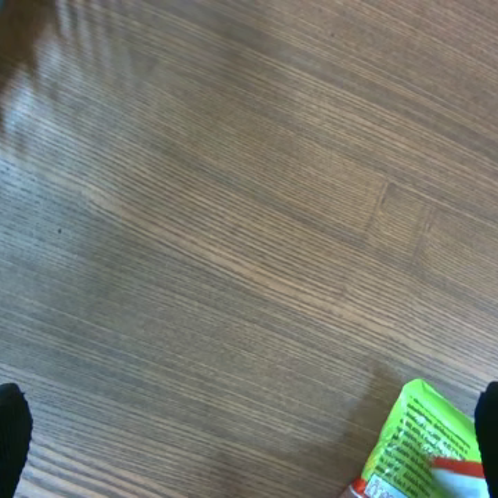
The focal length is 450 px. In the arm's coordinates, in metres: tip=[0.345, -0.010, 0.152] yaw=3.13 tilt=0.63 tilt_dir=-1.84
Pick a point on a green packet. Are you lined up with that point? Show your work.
Green packet: at (428, 430)
Where the gripper would land if lowered vertically: (202, 351)
Gap right in the image ~ 0.129 m
Gap up in the image ~ -0.045 m
Image right, in the arm's axes = (cos(yaw), sin(yaw)) = (cos(3.13), sin(3.13)) = (-1.000, 0.012)
Image up, in the arm's axes = (-sin(yaw), cos(yaw)) = (-0.012, -1.000)
Move = gap right * image right + gap up * image up = 0.129 * (-1.000, 0.012) + (-0.045) * (-0.012, -1.000) = (-0.128, 0.047) m
Goal = tip + move = (0.345, -0.010) + (-0.128, 0.047) = (0.217, 0.037) m
Length of the move = sqrt((-0.128)**2 + 0.047**2) = 0.136 m
Lined up (within 0.02 m)? 0.136 >= 0.02, so no
